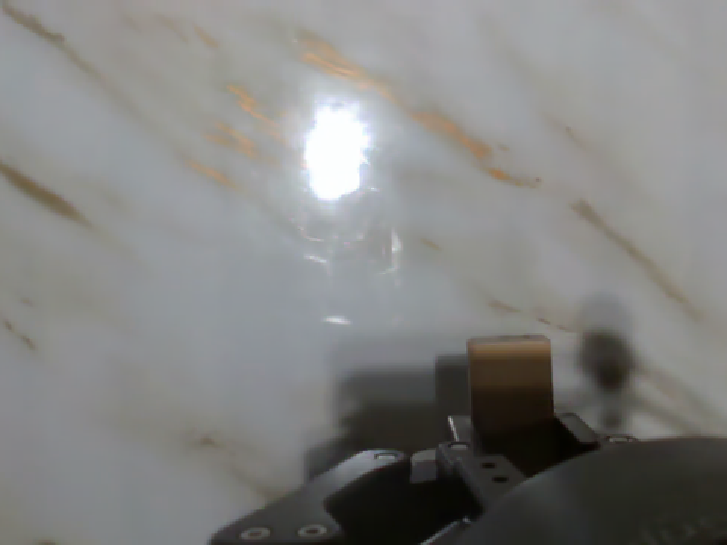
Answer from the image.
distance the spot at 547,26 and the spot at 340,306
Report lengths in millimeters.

approximately 167 mm

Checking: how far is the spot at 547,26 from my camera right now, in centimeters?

approximately 32.5 cm

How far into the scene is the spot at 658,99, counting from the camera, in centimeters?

approximately 32.7 cm

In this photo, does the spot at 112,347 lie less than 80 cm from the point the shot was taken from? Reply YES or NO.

YES

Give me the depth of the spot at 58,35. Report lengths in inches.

approximately 12.5 in

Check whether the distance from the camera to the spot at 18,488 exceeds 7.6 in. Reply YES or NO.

YES

